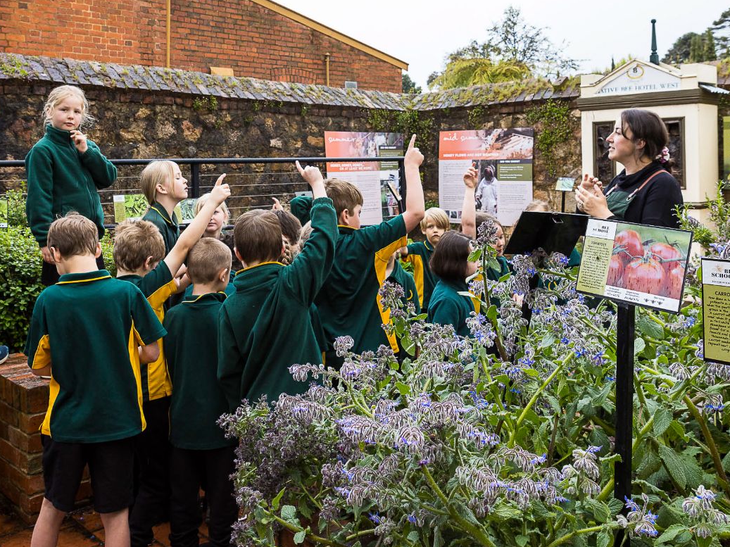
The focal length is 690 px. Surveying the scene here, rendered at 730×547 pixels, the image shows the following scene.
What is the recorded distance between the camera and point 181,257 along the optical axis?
320 cm

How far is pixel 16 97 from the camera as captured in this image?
7176 mm

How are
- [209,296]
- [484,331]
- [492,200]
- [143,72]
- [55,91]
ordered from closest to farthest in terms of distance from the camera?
[484,331] < [209,296] < [55,91] < [143,72] < [492,200]

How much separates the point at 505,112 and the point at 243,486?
29.3ft

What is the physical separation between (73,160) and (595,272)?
3.22 metres

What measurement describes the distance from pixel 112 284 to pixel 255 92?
689 cm

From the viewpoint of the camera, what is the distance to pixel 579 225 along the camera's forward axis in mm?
2316

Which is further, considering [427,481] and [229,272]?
[229,272]

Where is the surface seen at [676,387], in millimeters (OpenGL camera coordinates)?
(775, -283, -1707)

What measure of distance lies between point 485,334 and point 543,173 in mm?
8127

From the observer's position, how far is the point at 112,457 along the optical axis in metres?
2.81

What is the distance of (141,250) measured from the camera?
125 inches

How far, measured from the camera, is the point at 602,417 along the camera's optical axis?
6.88 feet

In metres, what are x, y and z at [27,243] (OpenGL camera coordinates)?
(-2.38, 0.21, -4.83)

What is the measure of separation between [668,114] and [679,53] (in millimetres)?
38380

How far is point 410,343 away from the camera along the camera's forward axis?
6.80 ft

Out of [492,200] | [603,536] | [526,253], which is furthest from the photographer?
[492,200]

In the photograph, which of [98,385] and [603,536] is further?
[98,385]

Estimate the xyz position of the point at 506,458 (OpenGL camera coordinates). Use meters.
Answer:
(0.32, -0.42, -1.57)

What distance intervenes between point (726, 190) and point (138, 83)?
7096 mm

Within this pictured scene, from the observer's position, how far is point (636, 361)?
2148 millimetres

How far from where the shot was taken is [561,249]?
2.43m

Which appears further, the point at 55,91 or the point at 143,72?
the point at 143,72
